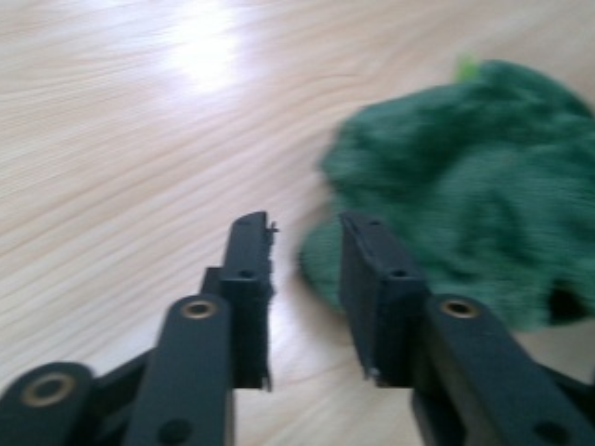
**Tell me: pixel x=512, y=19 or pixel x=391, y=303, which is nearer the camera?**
pixel x=391, y=303

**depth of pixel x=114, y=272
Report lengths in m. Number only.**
0.176

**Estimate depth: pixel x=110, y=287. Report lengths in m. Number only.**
0.172

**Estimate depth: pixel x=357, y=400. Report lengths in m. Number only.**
0.167

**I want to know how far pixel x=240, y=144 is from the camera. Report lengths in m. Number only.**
0.232

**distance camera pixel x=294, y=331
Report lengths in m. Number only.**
0.178

